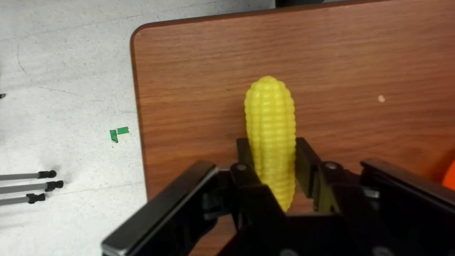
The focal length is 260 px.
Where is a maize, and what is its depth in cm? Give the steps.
Location: (269, 102)
Edges: (249, 145), (295, 142)
Size in the image = √((295 − 249)² + (145 − 142)²) = 46 px
Real size ≈ 2.7 cm
Distance from the camera = focal length × real size / size in the image = 260 × 2.7 / 46 = 15.3 cm
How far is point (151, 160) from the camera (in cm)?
21.1
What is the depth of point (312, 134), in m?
0.205
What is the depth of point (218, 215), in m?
0.121
